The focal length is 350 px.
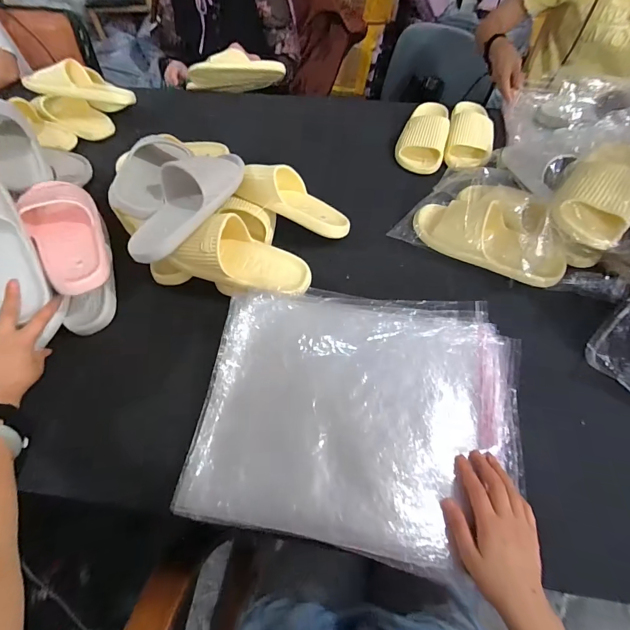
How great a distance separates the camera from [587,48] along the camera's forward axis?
88.5 cm

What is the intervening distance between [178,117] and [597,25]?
1.05 metres

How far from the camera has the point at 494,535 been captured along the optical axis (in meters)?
0.39

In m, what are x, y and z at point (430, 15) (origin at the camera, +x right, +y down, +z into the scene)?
(0.667, -1.726, 2.034)

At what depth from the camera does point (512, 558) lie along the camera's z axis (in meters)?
0.38

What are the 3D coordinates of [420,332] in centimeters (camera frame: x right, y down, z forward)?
(15.5, 2.5, 51.6)

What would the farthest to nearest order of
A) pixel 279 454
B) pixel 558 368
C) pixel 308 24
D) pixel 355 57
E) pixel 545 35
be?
pixel 355 57 > pixel 308 24 > pixel 545 35 > pixel 558 368 > pixel 279 454

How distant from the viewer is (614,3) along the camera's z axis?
82.5cm

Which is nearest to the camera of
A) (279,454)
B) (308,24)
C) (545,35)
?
(279,454)

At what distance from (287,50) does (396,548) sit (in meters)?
1.38

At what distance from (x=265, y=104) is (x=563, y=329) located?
2.820ft

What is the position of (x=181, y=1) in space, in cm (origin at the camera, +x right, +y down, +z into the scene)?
(-42.3, -99.4, 111.8)

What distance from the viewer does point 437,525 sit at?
414 mm

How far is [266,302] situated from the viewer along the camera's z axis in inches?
20.63

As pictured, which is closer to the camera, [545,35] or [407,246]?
[407,246]

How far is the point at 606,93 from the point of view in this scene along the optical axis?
751mm

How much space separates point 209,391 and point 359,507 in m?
0.24

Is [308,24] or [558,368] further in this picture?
[308,24]

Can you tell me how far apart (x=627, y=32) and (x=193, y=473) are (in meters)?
1.32

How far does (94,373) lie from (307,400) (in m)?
0.35

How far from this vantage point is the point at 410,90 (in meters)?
1.33

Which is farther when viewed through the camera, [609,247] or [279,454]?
[609,247]

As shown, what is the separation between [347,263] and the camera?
643mm
